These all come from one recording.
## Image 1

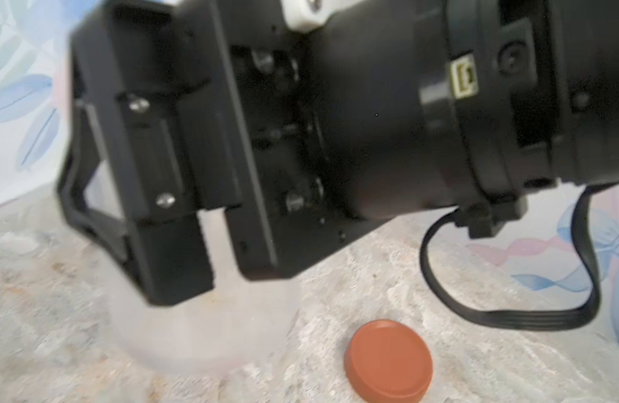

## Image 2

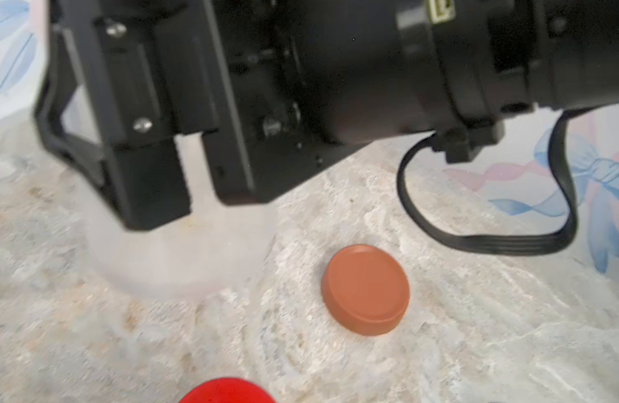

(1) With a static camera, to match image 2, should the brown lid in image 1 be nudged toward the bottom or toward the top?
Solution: toward the top
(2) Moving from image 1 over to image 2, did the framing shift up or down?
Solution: down
